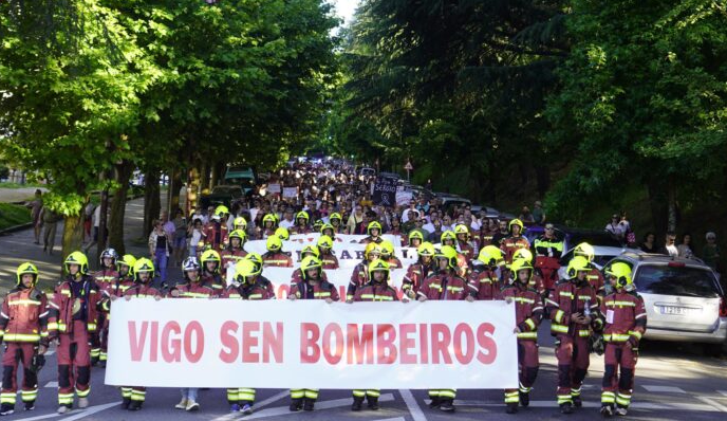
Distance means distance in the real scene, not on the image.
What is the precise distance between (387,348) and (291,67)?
2495 centimetres

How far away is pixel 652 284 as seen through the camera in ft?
52.7

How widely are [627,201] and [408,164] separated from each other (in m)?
21.4

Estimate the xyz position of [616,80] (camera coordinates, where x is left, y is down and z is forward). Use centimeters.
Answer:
(-569, -291, 2285)

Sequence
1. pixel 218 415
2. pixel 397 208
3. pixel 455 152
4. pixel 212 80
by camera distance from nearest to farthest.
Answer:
pixel 218 415
pixel 212 80
pixel 397 208
pixel 455 152

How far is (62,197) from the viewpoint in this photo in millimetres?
21399

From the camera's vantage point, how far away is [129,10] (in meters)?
23.0

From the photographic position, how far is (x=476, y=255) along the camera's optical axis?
2232 centimetres

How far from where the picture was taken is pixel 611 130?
2280 cm

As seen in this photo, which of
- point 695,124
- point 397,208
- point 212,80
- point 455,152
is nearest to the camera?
point 695,124

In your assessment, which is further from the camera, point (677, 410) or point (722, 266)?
point (722, 266)

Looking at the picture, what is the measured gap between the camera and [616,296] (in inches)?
452

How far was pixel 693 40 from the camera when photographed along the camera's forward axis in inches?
788

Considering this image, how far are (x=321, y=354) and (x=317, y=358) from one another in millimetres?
59

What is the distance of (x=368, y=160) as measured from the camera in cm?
7877

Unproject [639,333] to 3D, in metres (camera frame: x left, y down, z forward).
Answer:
(-3.08, 1.37, 11.30)

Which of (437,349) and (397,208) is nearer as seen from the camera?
(437,349)

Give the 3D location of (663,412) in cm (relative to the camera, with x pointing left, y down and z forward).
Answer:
(-341, 229, 1154)

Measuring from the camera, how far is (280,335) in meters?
11.5

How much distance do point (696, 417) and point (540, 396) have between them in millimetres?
1951

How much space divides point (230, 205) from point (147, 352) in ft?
90.8

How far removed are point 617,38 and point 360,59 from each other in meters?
16.0

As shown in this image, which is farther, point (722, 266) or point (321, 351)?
point (722, 266)
